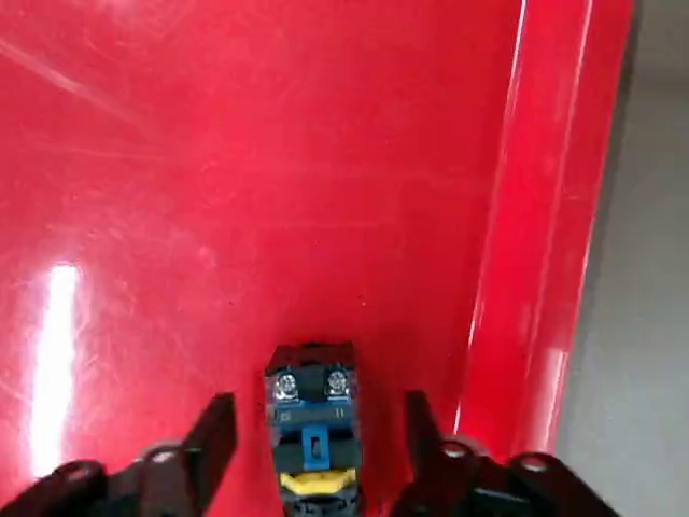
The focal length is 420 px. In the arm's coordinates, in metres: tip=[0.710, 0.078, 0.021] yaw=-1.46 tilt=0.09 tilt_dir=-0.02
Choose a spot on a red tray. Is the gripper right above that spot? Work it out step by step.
Red tray: pixel (240, 177)
Going straight down, the gripper lands at: (323, 406)
Gap right in the picture ≈ -0.031 m
Gap up in the picture ≈ 0.087 m
Picture right, in the arm's axes = (cos(yaw), sin(yaw)) = (cos(-1.46), sin(-1.46)) = (0.111, -0.994)
Picture up, in the arm's axes = (-sin(yaw), cos(yaw)) = (0.994, 0.111)
Move = gap right × picture right + gap up × picture up = -0.031 × (0.111, -0.994) + 0.087 × (0.994, 0.111) = (0.083, 0.040) m
New position = tip + move = (0.710, 0.078) + (0.083, 0.040) = (0.793, 0.118) m
Distance to move = √(0.083² + 0.040²) = 0.092 m
Lined up (within 0.02 m)? 0.092 ≥ 0.02, so no
